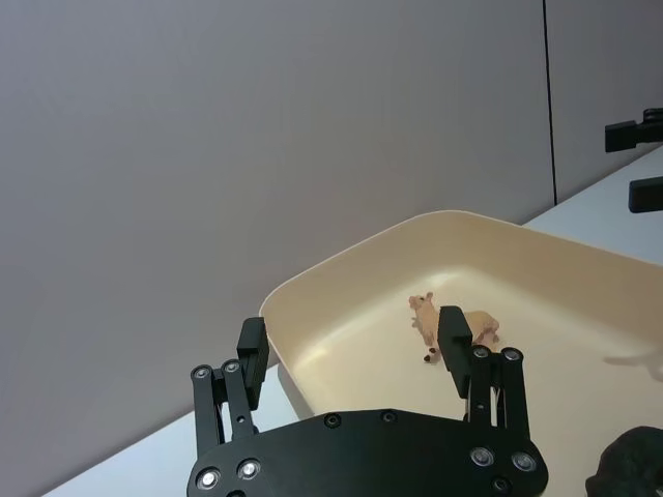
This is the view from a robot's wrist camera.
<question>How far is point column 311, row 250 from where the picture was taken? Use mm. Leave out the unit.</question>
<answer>402</answer>
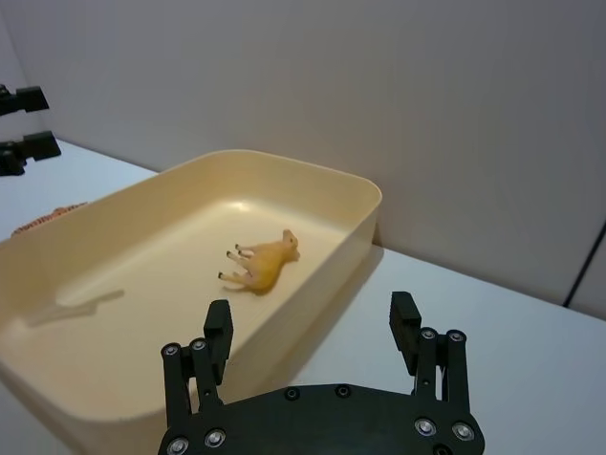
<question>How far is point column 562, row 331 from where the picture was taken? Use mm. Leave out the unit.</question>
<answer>352</answer>
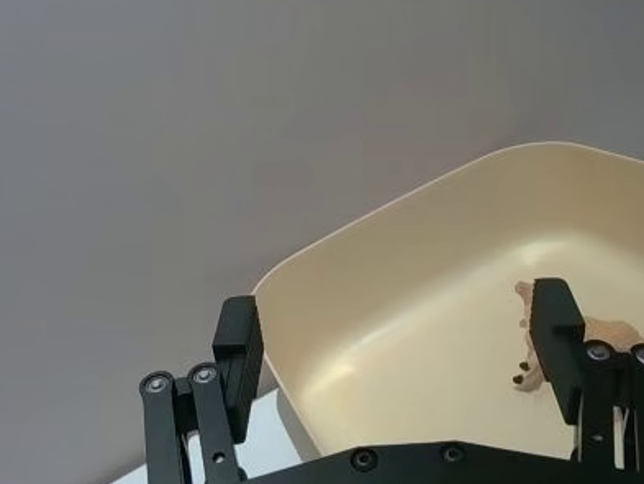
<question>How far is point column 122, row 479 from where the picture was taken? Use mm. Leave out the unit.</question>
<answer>392</answer>
